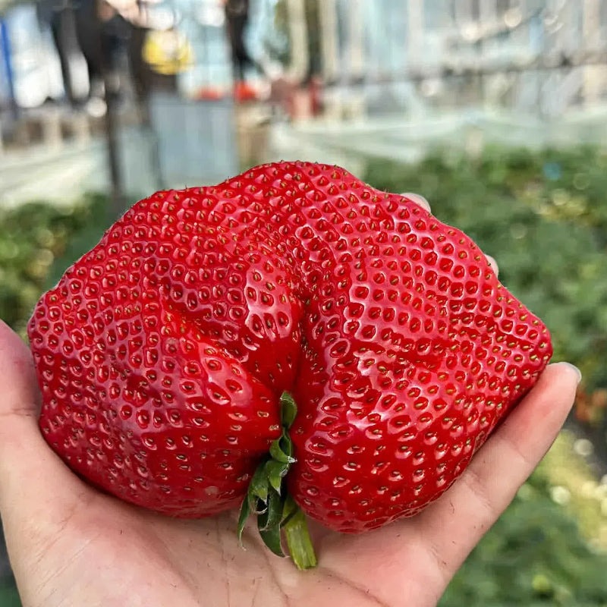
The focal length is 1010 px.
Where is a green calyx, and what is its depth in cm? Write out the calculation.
Pixel: (278, 498)
Endpoints: (282, 394), (282, 555)
Apparent span = 555 - 394 = 161 px
Real span ~ 3.5 cm
Depth = focal length * real span / apparent span = 1010 * 3.5 / 161 = 22.0 cm
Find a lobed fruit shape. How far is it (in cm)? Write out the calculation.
Pixel: (275, 329)
Endpoints: (36, 352), (548, 344)
Apparent span = sqrt((548 - 36)**2 + (352 - 344)**2) = 512 px
Real span ~ 11.3 cm
Depth = focal length * real span / apparent span = 1010 * 11.3 / 512 = 22.3 cm
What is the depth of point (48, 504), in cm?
23.4
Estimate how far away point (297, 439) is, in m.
0.217
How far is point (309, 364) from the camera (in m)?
0.222
